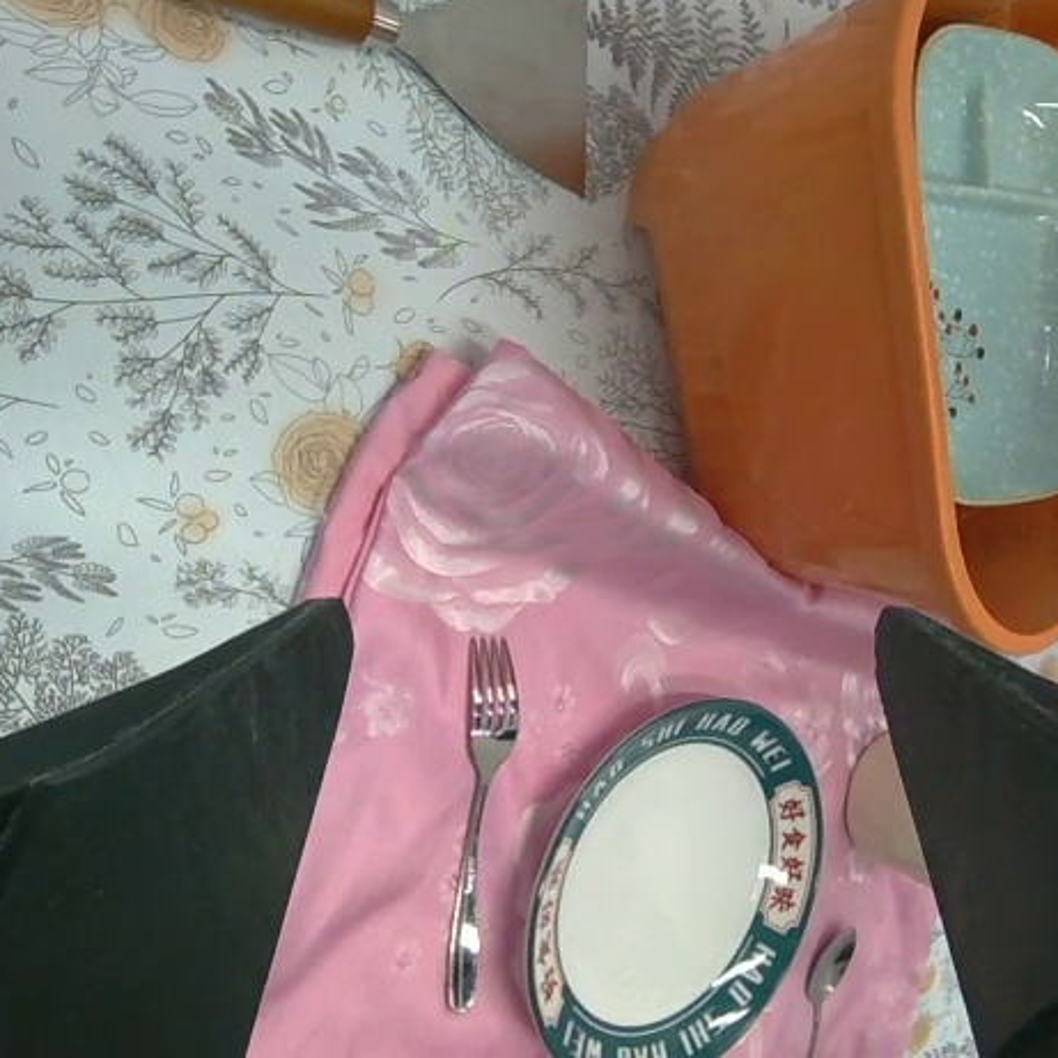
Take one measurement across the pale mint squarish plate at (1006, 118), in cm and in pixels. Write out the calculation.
True span ≈ 21.8 cm
Edges: (997, 31), (1036, 496)
Span in pixels = √((1036 − 997)² + (496 − 31)²) = 467 px
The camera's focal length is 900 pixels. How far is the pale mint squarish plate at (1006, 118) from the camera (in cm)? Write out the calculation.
Distance from the camera = focal length × true span ÷ span in pixels = 900 × 21.8 ÷ 467 = 42.0 cm
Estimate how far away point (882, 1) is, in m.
0.296
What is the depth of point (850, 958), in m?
0.563
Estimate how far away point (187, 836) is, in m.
0.096
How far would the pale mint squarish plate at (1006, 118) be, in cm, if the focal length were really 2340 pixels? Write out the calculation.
Distance from the camera = focal length × true span ÷ span in pixels = 2340 × 21.8 ÷ 467 = 109.2 cm
